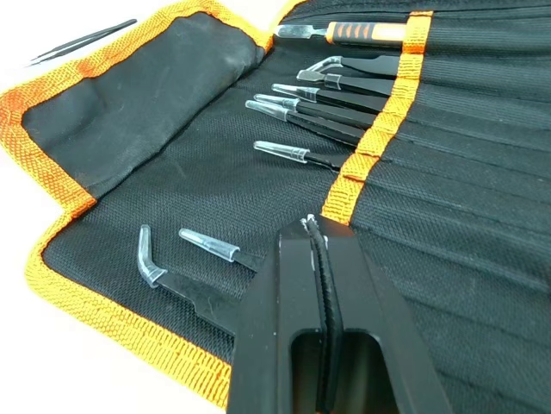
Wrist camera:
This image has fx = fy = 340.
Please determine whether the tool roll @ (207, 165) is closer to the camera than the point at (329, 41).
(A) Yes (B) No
A
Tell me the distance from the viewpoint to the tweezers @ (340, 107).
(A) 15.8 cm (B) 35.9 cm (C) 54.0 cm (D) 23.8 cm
A
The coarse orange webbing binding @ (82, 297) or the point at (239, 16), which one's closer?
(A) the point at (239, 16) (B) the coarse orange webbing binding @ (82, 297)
B
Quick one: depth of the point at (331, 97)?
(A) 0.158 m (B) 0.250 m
A
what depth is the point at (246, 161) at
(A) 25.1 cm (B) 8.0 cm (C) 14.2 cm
C
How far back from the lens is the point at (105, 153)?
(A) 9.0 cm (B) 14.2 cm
B
